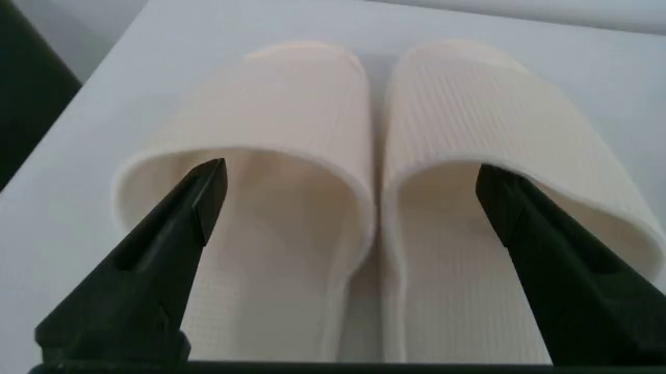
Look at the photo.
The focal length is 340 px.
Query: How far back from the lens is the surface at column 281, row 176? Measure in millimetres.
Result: 198 millimetres.
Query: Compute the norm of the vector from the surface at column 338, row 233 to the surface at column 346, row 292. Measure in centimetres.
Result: That's roughly 3.2 centimetres.
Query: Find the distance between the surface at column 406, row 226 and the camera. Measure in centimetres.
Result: About 18.2 centimetres from the camera.
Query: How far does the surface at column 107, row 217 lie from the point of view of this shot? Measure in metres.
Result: Maybe 0.185 metres.
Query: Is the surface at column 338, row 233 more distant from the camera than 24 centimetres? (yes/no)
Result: no
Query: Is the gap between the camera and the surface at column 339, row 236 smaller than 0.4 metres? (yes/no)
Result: yes
